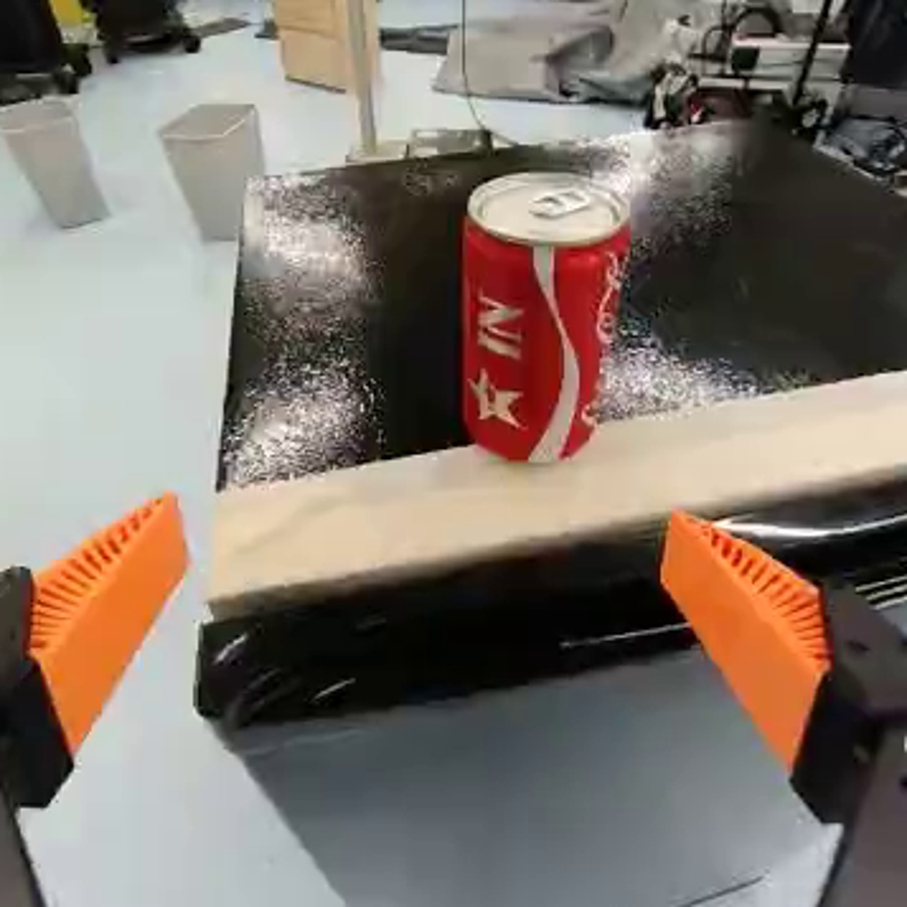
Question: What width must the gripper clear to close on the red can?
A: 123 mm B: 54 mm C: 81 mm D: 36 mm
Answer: B: 54 mm

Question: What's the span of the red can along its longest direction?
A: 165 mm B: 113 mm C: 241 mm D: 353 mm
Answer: B: 113 mm

